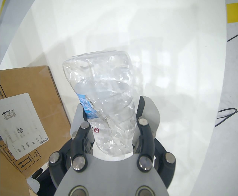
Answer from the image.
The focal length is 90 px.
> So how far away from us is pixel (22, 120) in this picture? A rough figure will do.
around 18cm
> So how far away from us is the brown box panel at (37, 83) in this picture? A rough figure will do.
around 21cm
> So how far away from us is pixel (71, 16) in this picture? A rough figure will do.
around 14cm
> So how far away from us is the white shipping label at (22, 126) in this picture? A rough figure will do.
around 18cm
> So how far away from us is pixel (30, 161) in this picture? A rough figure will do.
around 19cm
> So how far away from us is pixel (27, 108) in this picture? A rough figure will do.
around 19cm
